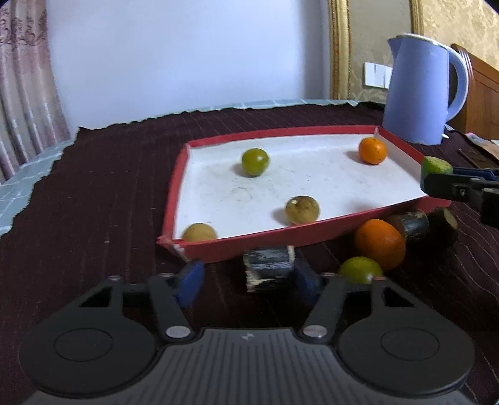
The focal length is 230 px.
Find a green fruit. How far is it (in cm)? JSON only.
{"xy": [255, 162], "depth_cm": 27.2}
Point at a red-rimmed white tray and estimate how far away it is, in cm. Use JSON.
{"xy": [175, 199], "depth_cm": 21.3}
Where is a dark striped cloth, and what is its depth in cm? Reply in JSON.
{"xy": [109, 187], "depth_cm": 29.8}
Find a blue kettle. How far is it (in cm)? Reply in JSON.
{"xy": [421, 93], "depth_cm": 32.0}
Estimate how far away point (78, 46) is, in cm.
63.2
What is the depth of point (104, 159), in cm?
38.4
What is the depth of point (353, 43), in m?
0.608
